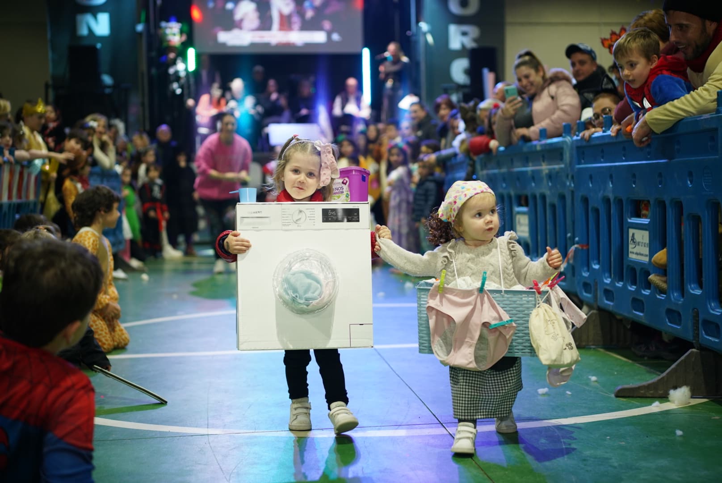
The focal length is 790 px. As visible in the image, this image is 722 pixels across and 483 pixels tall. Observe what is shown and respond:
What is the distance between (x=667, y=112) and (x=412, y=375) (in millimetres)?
2080

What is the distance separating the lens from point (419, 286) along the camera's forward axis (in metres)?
3.48

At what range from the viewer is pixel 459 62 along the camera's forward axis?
1619 cm

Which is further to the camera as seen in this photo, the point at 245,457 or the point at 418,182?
the point at 418,182

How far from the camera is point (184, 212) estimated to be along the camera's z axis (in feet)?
45.5

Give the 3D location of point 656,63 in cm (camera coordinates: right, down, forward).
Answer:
(168, -101, 448)

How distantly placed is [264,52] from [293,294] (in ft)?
53.4

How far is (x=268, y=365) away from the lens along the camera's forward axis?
5168mm

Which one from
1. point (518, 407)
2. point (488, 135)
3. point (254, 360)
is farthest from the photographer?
point (488, 135)

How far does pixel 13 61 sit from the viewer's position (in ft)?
53.6

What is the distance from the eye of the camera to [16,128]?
26.1 feet

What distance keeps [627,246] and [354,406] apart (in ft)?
6.90

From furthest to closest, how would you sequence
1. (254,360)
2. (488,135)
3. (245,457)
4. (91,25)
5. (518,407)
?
(91,25) → (488,135) → (254,360) → (518,407) → (245,457)

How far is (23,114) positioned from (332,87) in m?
13.2

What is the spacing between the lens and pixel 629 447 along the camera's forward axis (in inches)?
133

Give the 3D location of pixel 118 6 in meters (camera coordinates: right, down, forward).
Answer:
(-5.11, -4.95, 16.69)

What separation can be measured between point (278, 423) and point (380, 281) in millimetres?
5584

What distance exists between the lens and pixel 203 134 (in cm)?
1962

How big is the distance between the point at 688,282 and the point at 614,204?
105 cm

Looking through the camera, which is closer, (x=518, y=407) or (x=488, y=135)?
(x=518, y=407)

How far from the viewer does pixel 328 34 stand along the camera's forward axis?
61.4 ft

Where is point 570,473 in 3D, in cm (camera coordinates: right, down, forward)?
(82, 91, 310)

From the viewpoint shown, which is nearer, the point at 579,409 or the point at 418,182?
the point at 579,409
